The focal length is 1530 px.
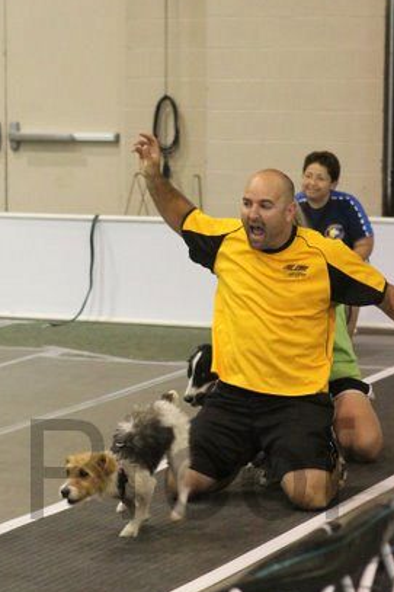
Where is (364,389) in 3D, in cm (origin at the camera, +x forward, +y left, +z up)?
(750, -82, -46)

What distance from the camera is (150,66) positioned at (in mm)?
13876

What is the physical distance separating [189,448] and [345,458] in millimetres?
1193

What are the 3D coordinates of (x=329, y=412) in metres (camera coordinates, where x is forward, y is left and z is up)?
(6.62, -0.57, -0.50)

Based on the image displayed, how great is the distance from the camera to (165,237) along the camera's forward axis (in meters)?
11.8

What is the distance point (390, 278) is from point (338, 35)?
2547mm

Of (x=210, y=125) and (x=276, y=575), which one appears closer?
(x=276, y=575)

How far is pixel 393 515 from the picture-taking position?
3.56 meters

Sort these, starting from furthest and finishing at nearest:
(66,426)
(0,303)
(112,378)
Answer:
(0,303), (112,378), (66,426)

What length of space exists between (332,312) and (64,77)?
8.27 m

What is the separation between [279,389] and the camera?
21.6 ft

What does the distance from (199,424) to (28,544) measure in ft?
3.25

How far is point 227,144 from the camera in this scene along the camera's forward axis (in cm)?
1326

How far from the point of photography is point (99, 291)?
12006mm

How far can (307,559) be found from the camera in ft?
10.2

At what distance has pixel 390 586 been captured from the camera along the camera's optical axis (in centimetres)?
389

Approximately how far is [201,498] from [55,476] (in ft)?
2.74

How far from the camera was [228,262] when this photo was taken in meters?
6.68

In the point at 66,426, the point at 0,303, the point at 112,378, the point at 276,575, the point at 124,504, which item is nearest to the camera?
the point at 276,575

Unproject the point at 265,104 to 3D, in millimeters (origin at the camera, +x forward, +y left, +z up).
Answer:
(13086, -581, 1633)

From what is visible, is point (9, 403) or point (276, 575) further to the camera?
point (9, 403)

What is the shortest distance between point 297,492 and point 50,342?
4.88 metres

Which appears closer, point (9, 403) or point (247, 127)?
point (9, 403)
